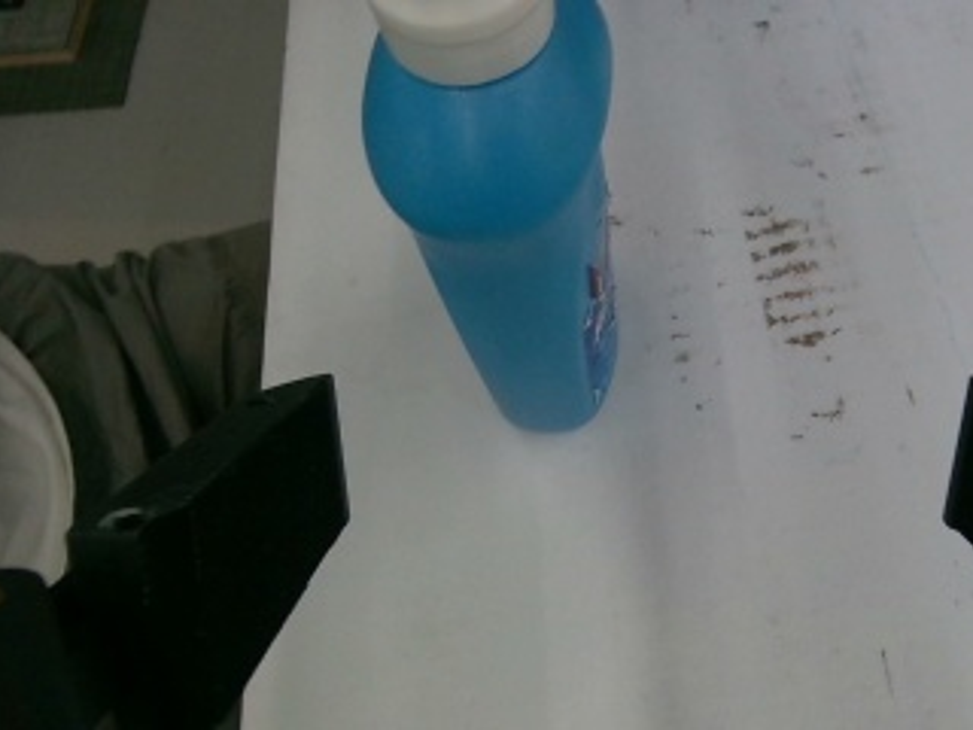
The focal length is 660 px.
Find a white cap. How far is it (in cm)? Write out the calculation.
Location: (460, 41)
Opposite edges: (387, 42), (545, 42)
Span in the image = 545 - 387 = 158 px
Actual span ≈ 3.0 cm
Depth = focal length * actual span / span in the image = 660 * 3.0 / 158 = 12.5 cm
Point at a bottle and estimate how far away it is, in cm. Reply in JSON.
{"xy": [488, 83], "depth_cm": 13.1}
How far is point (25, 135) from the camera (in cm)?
120.1
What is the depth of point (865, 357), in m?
0.281
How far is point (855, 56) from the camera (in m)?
0.339
